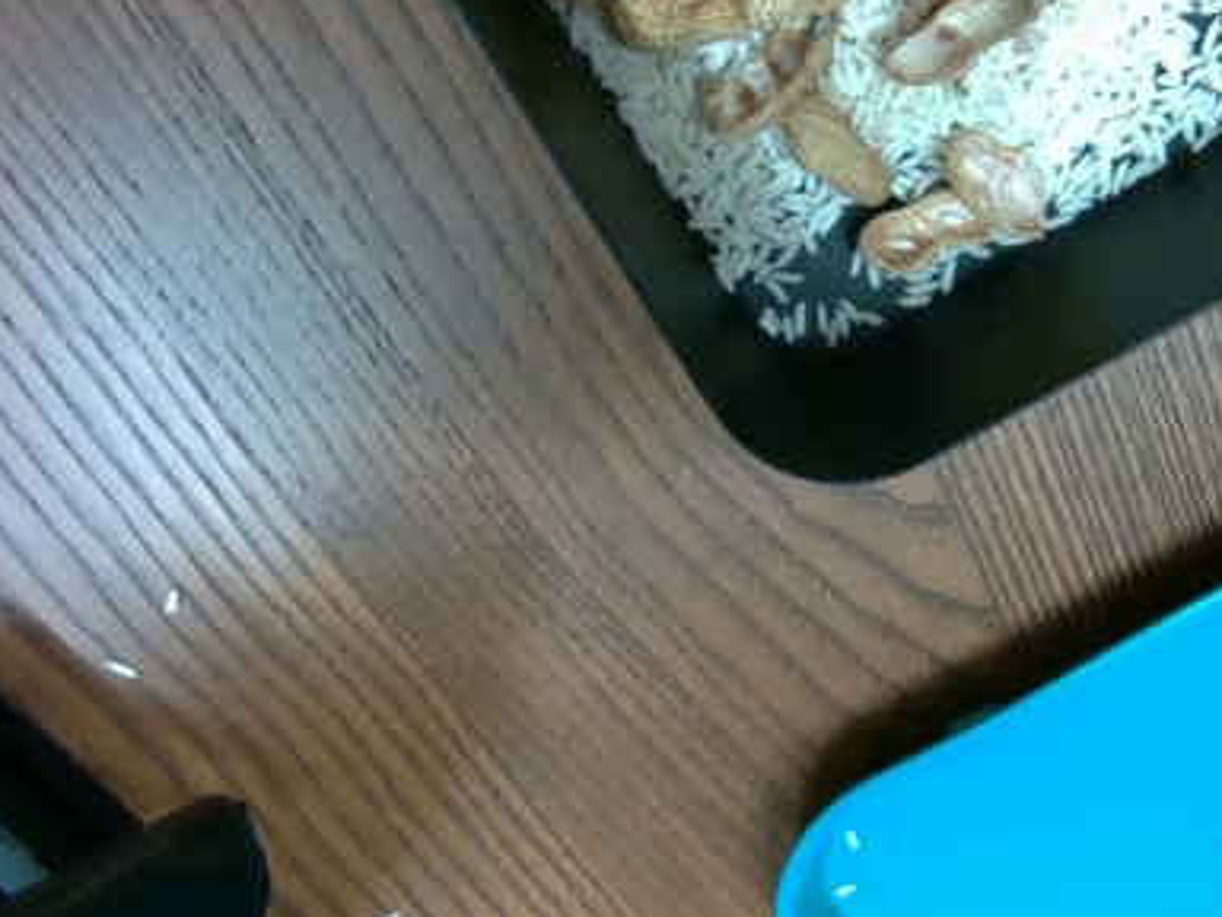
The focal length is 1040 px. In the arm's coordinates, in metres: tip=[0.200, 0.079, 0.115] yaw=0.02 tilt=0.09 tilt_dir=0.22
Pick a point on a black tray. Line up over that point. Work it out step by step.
Black tray: at (1010, 361)
Going straight down, the gripper lands at: (700, 399)
Gap right in the image ≈ 0.052 m
Gap up in the image ≈ 0.016 m
Image right, in the arm's axes = (cos(yaw), sin(yaw)) = (cos(0.02), sin(0.02)) = (1.000, 0.020)
Image up, in the arm's axes = (-sin(yaw), cos(yaw)) = (-0.020, 1.000)
Move = gap right × image right + gap up × image up = 0.052 × (1.000, 0.020) + 0.016 × (-0.020, 1.000) = (0.052, 0.017) m
Target = tip + move = (0.200, 0.079) + (0.052, 0.017) = (0.252, 0.096) m
Length of the move = √(0.052² + 0.017²) = 0.055 m
Lined up before moving (within 0.02 m)? 0.055 ≥ 0.02, so no
